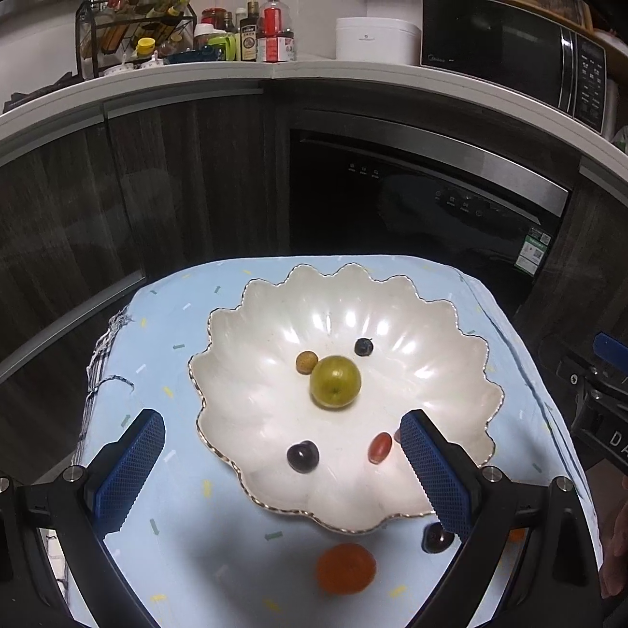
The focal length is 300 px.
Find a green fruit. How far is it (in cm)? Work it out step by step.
Pixel: (335, 383)
Endpoints: (309, 382), (361, 382)
Span in pixels = 361 - 309 = 52 px
True span ≈ 4.7 cm
Depth = focal length × true span / span in pixels = 300 × 4.7 / 52 = 27.1 cm
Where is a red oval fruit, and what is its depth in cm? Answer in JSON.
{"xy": [380, 447], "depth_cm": 23.2}
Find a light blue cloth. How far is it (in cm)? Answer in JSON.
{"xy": [170, 338], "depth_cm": 34.7}
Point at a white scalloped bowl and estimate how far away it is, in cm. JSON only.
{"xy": [445, 334], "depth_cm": 28.8}
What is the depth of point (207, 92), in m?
0.42
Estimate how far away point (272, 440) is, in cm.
25.2
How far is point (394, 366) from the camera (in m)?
0.31
